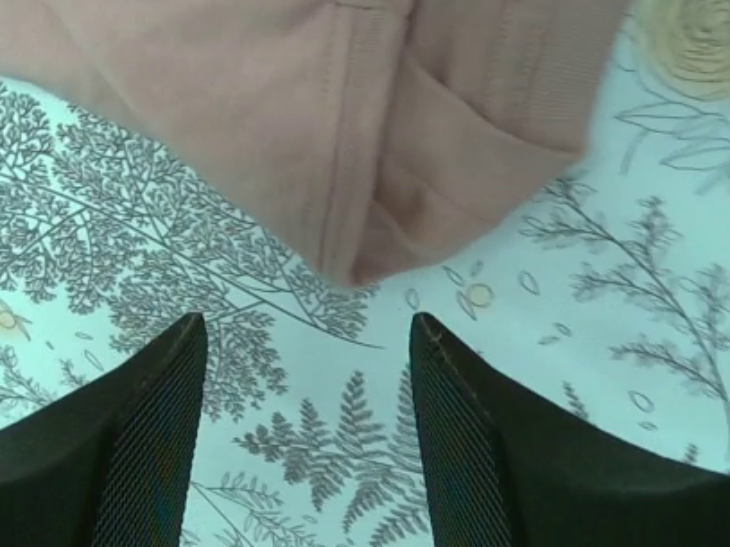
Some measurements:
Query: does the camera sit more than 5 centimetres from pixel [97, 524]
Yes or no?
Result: Yes.
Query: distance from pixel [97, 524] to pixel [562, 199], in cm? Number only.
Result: 15.1
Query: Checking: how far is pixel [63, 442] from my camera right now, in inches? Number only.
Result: 3.1
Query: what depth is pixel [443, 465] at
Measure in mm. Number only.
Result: 111
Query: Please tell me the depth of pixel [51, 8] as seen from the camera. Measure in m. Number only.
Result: 0.169
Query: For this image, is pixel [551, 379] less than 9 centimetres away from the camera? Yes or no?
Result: No.
